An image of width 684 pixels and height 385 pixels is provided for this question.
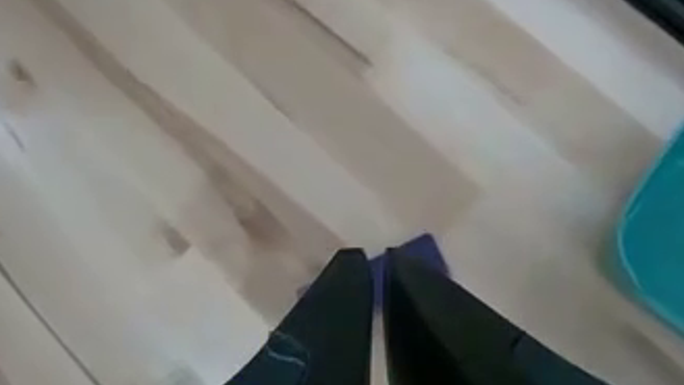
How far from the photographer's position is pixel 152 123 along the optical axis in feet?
1.28

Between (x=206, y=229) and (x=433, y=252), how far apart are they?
0.408 feet

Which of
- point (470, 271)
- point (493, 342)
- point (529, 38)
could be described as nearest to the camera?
point (493, 342)

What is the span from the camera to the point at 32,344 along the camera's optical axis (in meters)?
0.37

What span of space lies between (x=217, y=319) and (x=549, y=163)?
0.20 m

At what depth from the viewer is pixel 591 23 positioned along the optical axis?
0.39m

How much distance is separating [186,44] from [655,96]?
271mm

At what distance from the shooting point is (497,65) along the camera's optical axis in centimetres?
38.6

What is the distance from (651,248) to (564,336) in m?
0.07

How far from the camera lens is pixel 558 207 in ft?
1.20

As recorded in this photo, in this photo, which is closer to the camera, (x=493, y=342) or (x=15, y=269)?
(x=493, y=342)

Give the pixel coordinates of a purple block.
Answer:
(429, 250)

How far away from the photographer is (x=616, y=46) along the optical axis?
1.260 feet

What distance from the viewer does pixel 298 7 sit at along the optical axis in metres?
0.40

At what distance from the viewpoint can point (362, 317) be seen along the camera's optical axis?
0.08 metres

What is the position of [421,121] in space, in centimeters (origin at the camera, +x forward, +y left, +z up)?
(38.1, -4.4, 4.0)

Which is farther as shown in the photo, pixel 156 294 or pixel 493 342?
pixel 156 294

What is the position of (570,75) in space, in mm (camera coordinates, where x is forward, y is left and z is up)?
(382, -128, 66)
